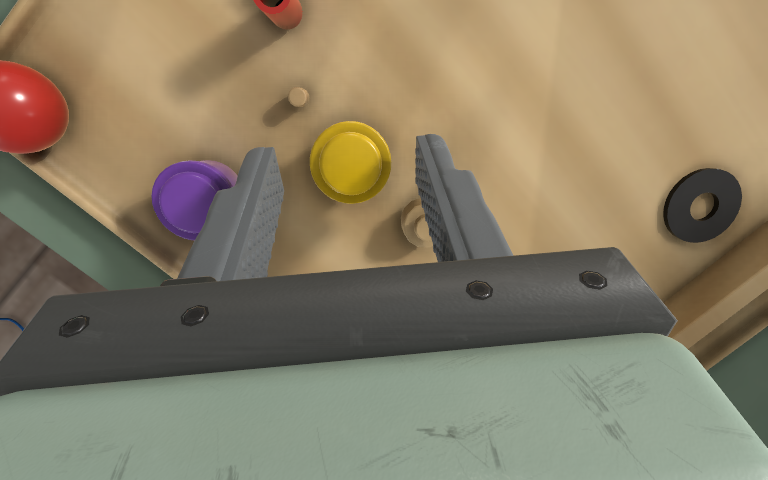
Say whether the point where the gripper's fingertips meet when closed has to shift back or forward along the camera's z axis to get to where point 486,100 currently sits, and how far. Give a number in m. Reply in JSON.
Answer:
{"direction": "forward", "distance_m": 0.026}

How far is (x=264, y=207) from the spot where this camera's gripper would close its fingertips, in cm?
4.4

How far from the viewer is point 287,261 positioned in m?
0.205

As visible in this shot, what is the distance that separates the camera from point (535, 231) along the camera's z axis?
20.7 centimetres

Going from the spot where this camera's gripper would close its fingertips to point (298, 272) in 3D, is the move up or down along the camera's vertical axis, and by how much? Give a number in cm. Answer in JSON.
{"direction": "down", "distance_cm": 4.6}

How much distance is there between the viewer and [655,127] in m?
0.195

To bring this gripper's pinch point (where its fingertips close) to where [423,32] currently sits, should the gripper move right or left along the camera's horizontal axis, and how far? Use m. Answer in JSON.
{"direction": "right", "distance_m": 0.031}

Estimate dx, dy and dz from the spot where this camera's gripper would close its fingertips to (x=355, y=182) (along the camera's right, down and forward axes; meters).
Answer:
(0.003, 0.006, 0.006)

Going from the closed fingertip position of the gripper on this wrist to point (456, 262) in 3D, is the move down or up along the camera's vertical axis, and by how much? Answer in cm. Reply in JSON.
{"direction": "down", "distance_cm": 3.4}

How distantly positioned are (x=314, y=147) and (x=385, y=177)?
0.102 ft

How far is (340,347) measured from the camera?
0.065m

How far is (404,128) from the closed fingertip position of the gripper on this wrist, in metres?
0.042

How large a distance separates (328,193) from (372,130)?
0.031m

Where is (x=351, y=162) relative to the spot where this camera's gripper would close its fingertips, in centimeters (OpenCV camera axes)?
(0.1, -0.1, 0.3)

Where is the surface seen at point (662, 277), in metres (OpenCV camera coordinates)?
(0.150, 0.020, 0.220)

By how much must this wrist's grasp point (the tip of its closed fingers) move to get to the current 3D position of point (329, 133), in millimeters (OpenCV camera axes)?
(-8, -13, 3)

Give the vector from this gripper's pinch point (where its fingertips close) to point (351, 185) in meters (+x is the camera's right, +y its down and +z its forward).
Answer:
(0.001, 0.008, 0.006)

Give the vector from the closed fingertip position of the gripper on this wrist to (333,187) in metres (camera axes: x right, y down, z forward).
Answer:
(-0.006, 0.008, 0.006)

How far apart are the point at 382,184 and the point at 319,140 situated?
0.102 ft
